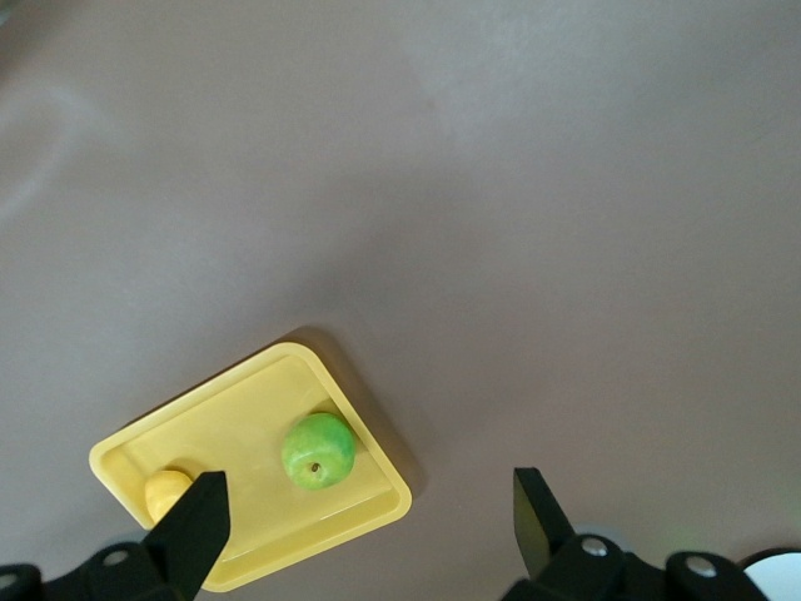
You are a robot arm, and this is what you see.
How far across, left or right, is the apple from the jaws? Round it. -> left: 3 inches
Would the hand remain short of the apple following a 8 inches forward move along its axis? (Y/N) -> Y
